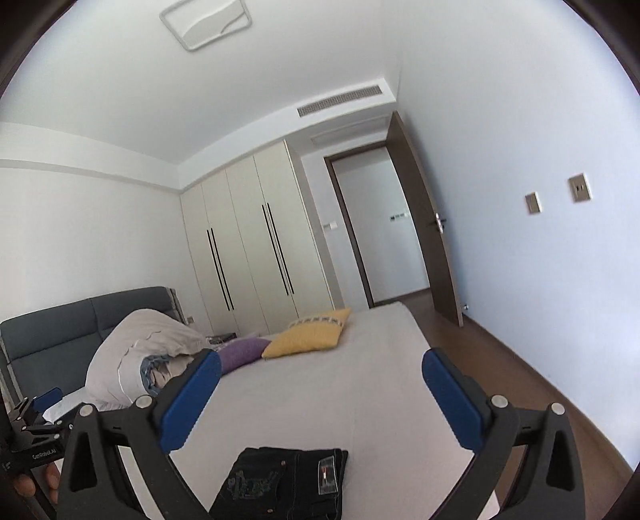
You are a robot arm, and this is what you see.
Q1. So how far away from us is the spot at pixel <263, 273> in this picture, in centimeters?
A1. Close to 293.2 cm.

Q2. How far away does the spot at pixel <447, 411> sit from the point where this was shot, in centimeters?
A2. It's 8.4 cm away.

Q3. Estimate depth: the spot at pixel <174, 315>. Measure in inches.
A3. Around 88.5 in.

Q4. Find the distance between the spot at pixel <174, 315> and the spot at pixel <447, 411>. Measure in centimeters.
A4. I get 270.8 cm.

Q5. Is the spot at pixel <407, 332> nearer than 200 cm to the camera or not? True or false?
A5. true

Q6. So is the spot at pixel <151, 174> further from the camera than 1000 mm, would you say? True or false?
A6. true

